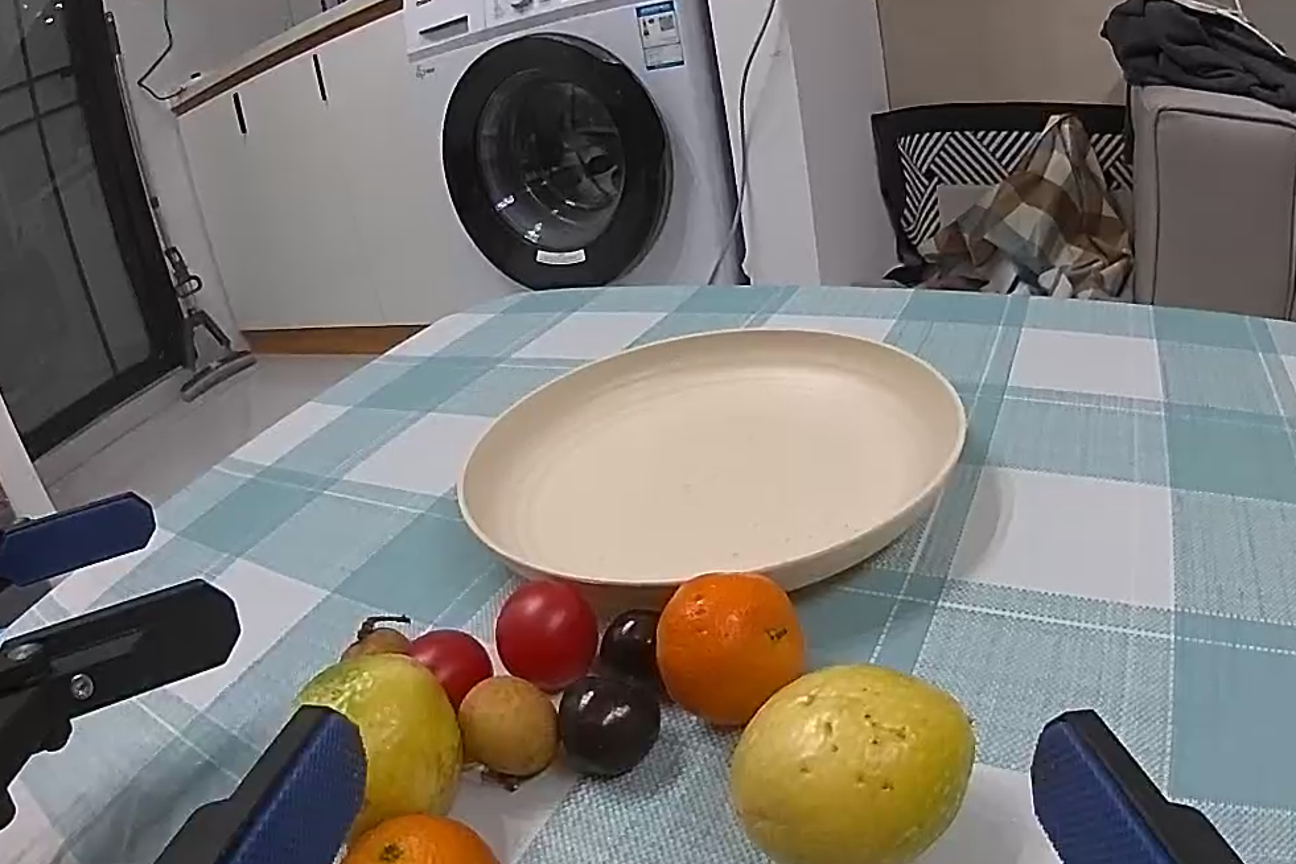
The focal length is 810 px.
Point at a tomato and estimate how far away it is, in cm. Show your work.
Pixel: (546, 634)
Endpoints: (502, 609), (594, 656)
Size in pixels = √((594 − 502)² + (656 − 609)²) = 103 px
Actual size ≈ 3.0 cm
Depth = focal length × actual size ÷ size in pixels = 810 × 3.0 ÷ 103 = 23.6 cm
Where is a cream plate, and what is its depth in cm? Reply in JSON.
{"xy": [789, 456], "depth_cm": 32.8}
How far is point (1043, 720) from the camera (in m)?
0.198
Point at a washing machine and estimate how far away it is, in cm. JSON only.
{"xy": [562, 68], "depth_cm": 119.0}
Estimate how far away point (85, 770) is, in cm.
22.6
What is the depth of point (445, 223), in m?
1.637
